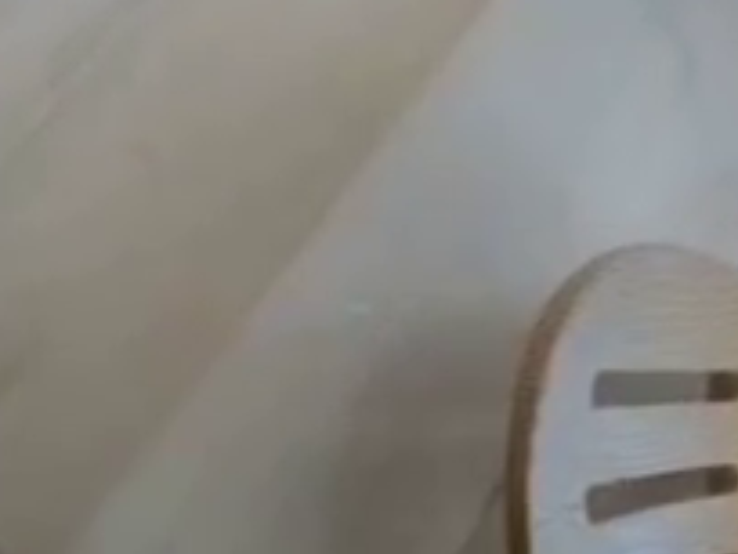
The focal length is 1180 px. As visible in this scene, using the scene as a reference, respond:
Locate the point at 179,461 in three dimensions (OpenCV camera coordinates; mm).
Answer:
(-19, 18, 114)

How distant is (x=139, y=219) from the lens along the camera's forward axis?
0.12 metres

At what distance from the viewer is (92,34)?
11.5 centimetres

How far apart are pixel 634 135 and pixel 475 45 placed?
39 mm

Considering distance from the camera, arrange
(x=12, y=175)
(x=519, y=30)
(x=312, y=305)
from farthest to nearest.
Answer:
1. (x=519, y=30)
2. (x=312, y=305)
3. (x=12, y=175)

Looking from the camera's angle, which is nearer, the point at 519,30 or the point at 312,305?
the point at 312,305

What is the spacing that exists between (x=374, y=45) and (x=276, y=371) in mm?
44

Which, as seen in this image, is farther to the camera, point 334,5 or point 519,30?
point 519,30

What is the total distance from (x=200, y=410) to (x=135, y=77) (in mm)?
34

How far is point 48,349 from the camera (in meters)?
0.10

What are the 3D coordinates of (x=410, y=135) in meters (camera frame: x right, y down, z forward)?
(0.005, -0.017, 0.149)

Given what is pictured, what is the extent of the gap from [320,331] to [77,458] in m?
0.04

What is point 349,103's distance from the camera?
0.14 metres

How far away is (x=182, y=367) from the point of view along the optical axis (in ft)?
0.38

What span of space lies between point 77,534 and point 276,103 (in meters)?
0.05

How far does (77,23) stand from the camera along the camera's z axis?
114 mm

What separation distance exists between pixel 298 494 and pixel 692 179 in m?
0.10

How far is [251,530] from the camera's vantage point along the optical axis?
12.0cm

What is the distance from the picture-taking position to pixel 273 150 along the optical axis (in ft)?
0.43

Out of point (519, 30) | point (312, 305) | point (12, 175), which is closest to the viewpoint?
point (12, 175)

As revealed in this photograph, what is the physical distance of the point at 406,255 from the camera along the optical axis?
145 mm

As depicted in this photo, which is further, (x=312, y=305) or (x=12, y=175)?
(x=312, y=305)

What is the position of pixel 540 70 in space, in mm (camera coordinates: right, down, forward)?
(23, -28, 173)
